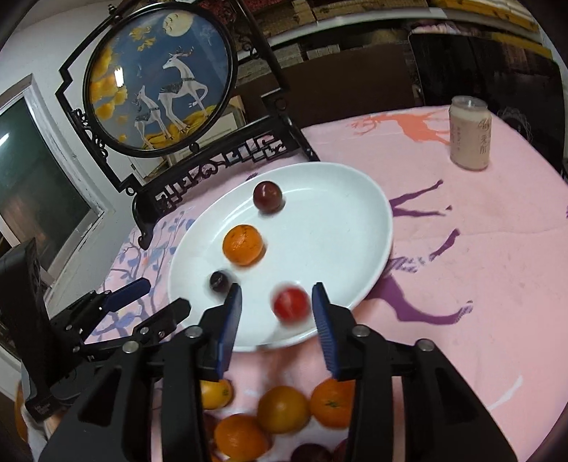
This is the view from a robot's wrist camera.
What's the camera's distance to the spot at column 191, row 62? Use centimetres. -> 27.3 cm
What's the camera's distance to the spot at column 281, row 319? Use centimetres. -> 16.6 cm
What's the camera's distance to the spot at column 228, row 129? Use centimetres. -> 107.4 cm
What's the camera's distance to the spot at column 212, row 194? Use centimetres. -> 42.3 cm
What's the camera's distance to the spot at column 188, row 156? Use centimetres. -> 38.2 cm
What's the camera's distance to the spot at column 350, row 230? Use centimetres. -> 22.3 cm
